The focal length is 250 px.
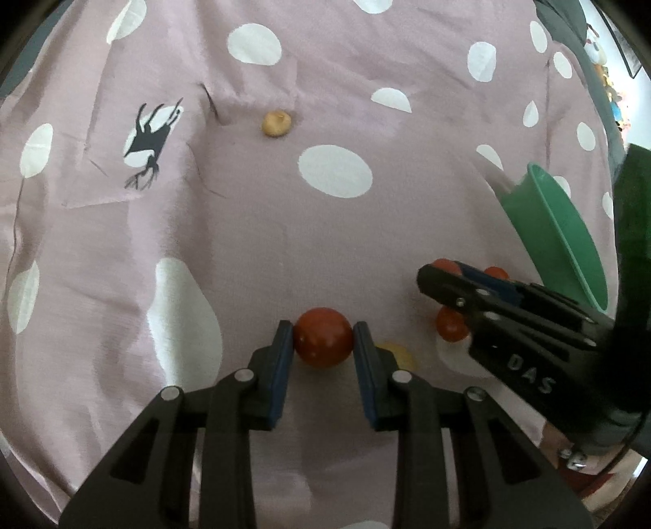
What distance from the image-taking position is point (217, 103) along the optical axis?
0.178 m

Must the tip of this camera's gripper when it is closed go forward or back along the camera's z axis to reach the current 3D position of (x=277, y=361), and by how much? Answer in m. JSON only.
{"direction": "back", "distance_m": 0.043}

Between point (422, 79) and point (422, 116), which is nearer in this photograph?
point (422, 79)

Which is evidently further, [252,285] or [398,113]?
[398,113]

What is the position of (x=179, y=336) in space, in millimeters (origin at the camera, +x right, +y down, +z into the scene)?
(-65, 31, 94)

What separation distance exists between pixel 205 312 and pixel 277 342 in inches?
1.93

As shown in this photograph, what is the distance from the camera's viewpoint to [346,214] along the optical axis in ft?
0.617

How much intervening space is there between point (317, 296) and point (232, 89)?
0.201m

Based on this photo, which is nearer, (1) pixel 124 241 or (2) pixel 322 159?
(1) pixel 124 241

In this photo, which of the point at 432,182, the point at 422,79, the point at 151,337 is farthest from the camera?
the point at 422,79

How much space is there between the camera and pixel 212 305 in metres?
0.128

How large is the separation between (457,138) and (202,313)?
0.413 meters

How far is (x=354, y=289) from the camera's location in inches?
6.29

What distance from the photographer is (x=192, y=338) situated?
102mm

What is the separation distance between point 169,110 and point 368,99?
9.24 inches

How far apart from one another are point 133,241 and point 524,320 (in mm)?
221

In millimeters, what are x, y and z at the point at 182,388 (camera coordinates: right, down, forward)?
(-60, 51, 83)

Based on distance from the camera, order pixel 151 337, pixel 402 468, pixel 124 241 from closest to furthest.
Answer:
pixel 402 468
pixel 151 337
pixel 124 241

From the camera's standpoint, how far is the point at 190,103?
0.159 metres

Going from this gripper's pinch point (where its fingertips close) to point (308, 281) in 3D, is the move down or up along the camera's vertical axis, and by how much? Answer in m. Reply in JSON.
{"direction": "up", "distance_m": 0.025}

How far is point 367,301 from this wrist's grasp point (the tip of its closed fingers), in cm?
4.0

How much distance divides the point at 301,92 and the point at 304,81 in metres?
0.024

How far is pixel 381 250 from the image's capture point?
18.0cm

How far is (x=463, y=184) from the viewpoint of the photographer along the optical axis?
22.9 centimetres

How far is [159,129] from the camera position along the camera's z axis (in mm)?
161

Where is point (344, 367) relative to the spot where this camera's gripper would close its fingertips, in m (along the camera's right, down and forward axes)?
(0.011, 0.022, 0.003)

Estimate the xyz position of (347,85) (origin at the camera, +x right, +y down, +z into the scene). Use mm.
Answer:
(27, -226, 253)
